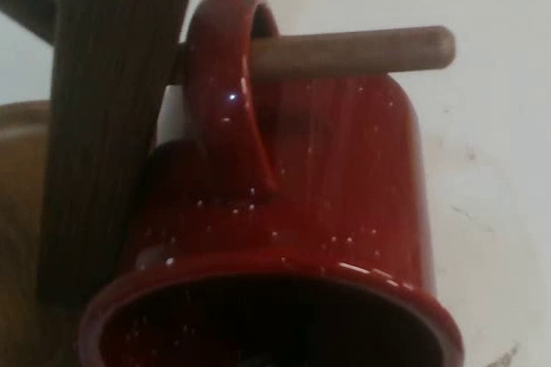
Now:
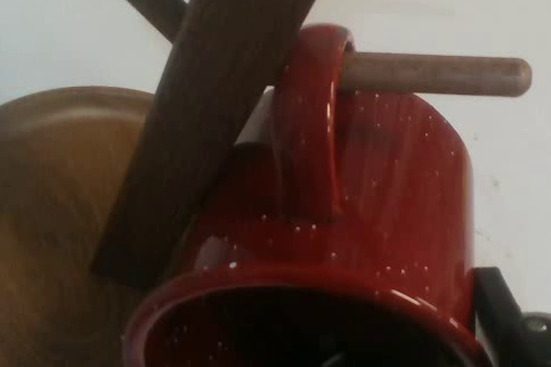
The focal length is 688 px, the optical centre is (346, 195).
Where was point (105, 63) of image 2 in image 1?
[40, 75]
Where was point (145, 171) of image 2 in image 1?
[61, 190]
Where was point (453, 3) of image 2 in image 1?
out of view
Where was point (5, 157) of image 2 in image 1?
out of view
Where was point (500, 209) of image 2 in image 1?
[477, 181]
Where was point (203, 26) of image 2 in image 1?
[78, 27]
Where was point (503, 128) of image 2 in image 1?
[475, 96]
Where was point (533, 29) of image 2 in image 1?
out of view
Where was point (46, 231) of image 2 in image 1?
out of view
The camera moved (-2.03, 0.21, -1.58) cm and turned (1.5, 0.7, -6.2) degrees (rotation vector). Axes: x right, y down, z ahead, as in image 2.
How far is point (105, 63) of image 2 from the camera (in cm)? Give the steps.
Match in image 1: (40, 75)
Lens distortion: small
Without the rotation = (40, 75) rotated by (-1.5, -0.7, 6.2) degrees = (45, 60)
Parallax in x = 45 − 105 = -60 px
Pixels from centre = 45 − 346 = -301 px
Depth = (focal length × move right − pixels from centre × move ahead) ÷ parallax = (688 × (-2.03) − (-301) × (-1.58)) ÷ (-60) = (-1396.64 − 475.58) ÷ (-60) = -1872.22 ÷ (-60) = 31.2 cm
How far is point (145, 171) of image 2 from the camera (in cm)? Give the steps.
Match in image 1: (61, 190)
Lens distortion: small
Without the rotation = (61, 190) rotated by (-1.5, -0.7, 6.2) degrees = (52, 177)
Parallax in x = 52 − 145 = -93 px
Pixels from centre = 52 − 346 = -294 px
Depth = (focal length × move right − pixels from centre × move ahead) ÷ parallax = (688 × (-2.03) − (-294) × (-1.58)) ÷ (-93) = (-1396.64 − 464.52) ÷ (-93) = -1861.16 ÷ (-93) = 20.0 cm
